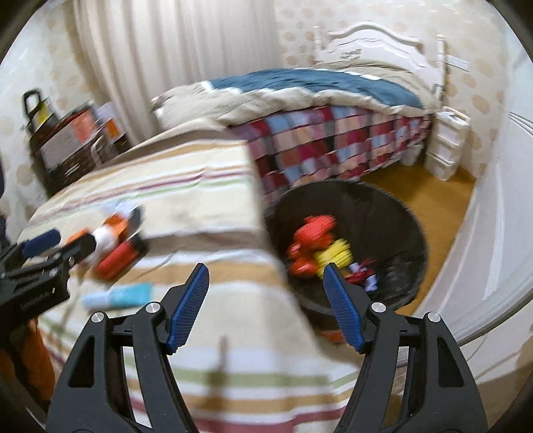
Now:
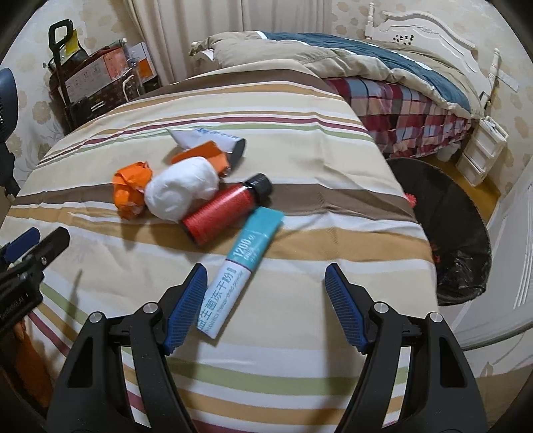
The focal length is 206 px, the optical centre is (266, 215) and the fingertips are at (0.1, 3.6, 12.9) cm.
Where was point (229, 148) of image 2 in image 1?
[127, 216]
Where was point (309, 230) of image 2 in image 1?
[162, 267]
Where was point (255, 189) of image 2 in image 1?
[132, 244]
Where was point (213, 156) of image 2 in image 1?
[118, 222]
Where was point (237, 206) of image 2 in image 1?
[122, 255]
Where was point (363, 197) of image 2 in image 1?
[205, 237]
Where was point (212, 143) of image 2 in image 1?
[116, 215]
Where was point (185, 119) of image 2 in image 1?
[120, 189]
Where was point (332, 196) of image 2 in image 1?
[183, 240]
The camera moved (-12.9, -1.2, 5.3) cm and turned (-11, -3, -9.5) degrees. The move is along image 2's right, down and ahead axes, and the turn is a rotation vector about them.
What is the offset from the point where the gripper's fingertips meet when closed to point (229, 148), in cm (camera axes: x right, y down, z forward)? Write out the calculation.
In image 1: (127, 216)
Lens distortion: too large to triangulate
Depth ~ 17.1 cm
Right of the camera ~ -3.3 cm
Down from the camera ~ -5.8 cm
Offset = (right, down, depth) - fingertips = (-3.3, -5.8, 17.1) - (0.1, 3.6, 12.9) = (-3.4, -9.4, 4.2) cm
Would the fingertips close on that exact spot? no
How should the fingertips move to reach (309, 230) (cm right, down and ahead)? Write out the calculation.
In image 1: (162, 267)
Lens distortion: too large to triangulate
Depth ~ 14.2 cm
Right of the camera = (x - centre x) * depth / focal length = (309 - 266) * 14.2 / 206 = 3.0 cm
Down from the camera = (y - centre y) * depth / focal length = (230 - 215) * 14.2 / 206 = 1.0 cm
Offset = (right, down, depth) - fingertips = (3.0, 1.0, 14.2) - (0.1, 3.6, 12.9) = (2.9, -2.6, 1.3) cm
Would the fingertips close on that exact spot? no
